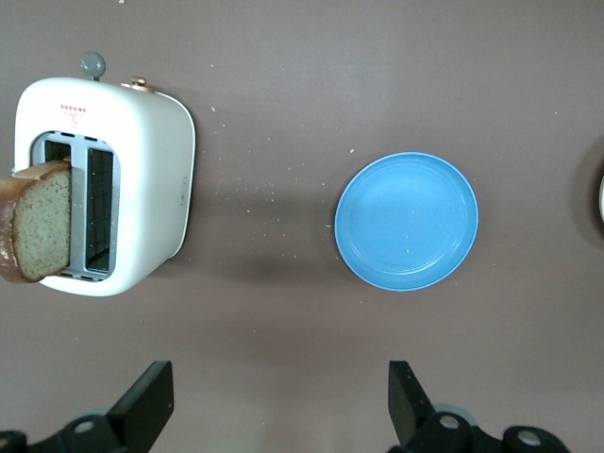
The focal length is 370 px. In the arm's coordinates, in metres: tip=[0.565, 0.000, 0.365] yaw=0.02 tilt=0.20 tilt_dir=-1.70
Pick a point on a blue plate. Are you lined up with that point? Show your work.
Blue plate: pixel (406, 226)
Spot straight below the gripper: (305, 199)
Gap right in the picture ≈ 0.144 m
Gap up in the picture ≈ -0.041 m
Picture right, in the arm's axes = (cos(yaw), sin(yaw)) = (cos(0.02), sin(0.02)) = (1.000, 0.020)
Picture up, in the arm's axes = (-sin(yaw), cos(yaw)) = (-0.020, 1.000)
Move = gap right × picture right + gap up × picture up = 0.144 × (1.000, 0.020) + (-0.041) × (-0.020, 1.000) = (0.145, -0.038) m
New position = tip + move = (0.565, 0.000) + (0.145, -0.038) = (0.710, -0.038) m
Distance to move = √(0.145² + (-0.038)²) = 0.150 m
Lined up (within 0.02 m)? 0.150 ≥ 0.02, so no
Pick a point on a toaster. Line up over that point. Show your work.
Toaster: pixel (126, 136)
Spot straight below the gripper: (305, 199)
Gap right in the picture ≈ -0.163 m
Gap up in the picture ≈ 0.097 m
Picture right, in the arm's axes = (cos(yaw), sin(yaw)) = (cos(0.02), sin(0.02)) = (1.000, 0.020)
Picture up, in the arm's axes = (-sin(yaw), cos(yaw)) = (-0.020, 1.000)
Move = gap right × picture right + gap up × picture up = -0.163 × (1.000, 0.020) + 0.097 × (-0.020, 1.000) = (-0.165, 0.094) m
New position = tip + move = (0.565, 0.000) + (-0.165, 0.094) = (0.400, 0.094) m
Distance to move = √((-0.165)² + 0.094²) = 0.190 m
Lined up before the move (within 0.02 m)? 0.190 ≥ 0.02, so no
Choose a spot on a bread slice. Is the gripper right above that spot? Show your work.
Bread slice: pixel (36, 195)
Spot straight below the gripper: (305, 199)
Gap right in the picture ≈ -0.230 m
Gap up in the picture ≈ 0.050 m
Picture right, in the arm's axes = (cos(yaw), sin(yaw)) = (cos(0.02), sin(0.02)) = (1.000, 0.020)
Picture up, in the arm's axes = (-sin(yaw), cos(yaw)) = (-0.020, 1.000)
Move = gap right × picture right + gap up × picture up = -0.230 × (1.000, 0.020) + 0.050 × (-0.020, 1.000) = (-0.231, 0.045) m
New position = tip + move = (0.565, 0.000) + (-0.231, 0.045) = (0.334, 0.045) m
Distance to move = √((-0.231)² + 0.045²) = 0.235 m
Lined up (within 0.02 m)? 0.235 ≥ 0.02, so no
